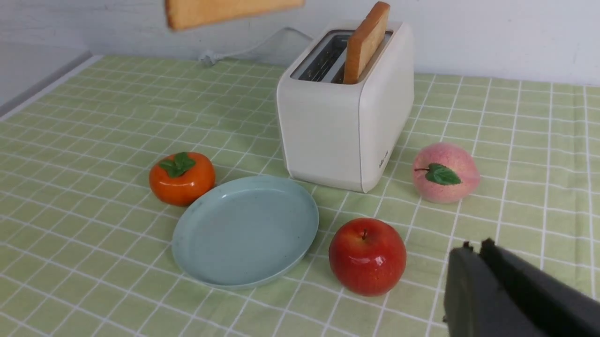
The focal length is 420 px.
| more distant of the point at (x=309, y=202) / the point at (x=544, y=48) | the point at (x=544, y=48) |
| farther of the point at (x=532, y=83) and the point at (x=527, y=200) | the point at (x=532, y=83) |
| farther from lens, the point at (x=236, y=111) or the point at (x=333, y=253) | the point at (x=236, y=111) |
| the point at (x=497, y=287) depth (from camera) | 9.0 centimeters |
